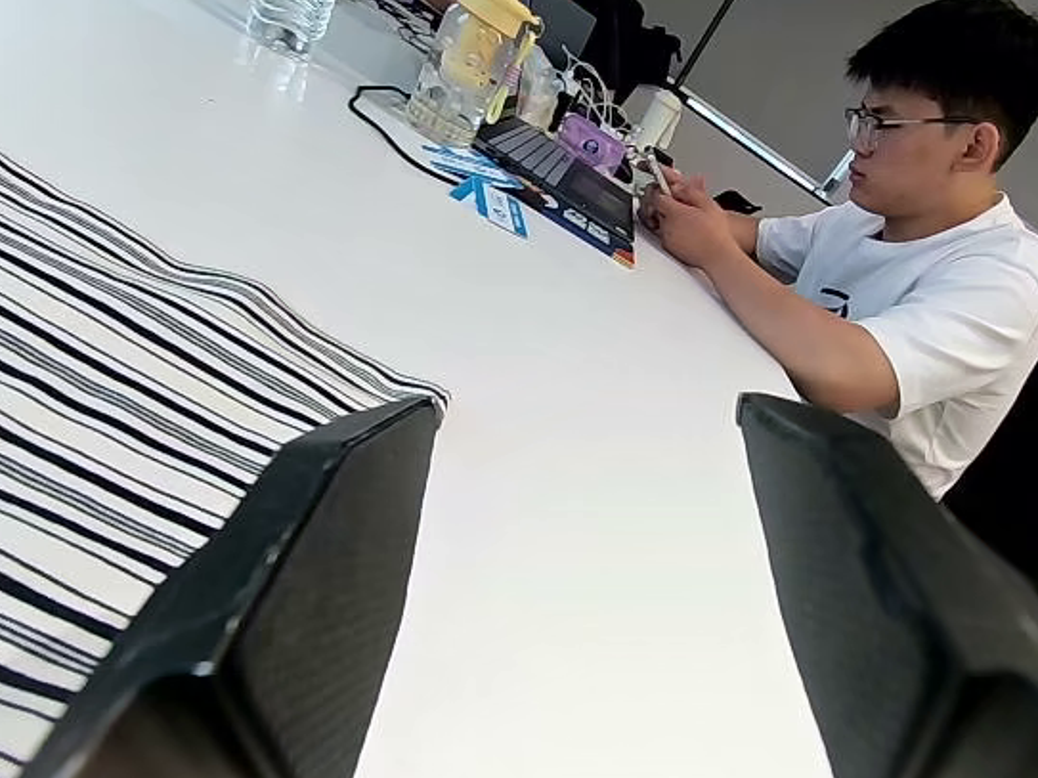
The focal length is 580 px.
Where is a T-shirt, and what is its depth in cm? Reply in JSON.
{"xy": [956, 302], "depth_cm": 68.0}
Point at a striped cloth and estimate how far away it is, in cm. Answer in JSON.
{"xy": [150, 377], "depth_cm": 19.8}
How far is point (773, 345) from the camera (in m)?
0.709
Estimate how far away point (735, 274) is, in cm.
77.0
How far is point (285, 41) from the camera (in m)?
0.563
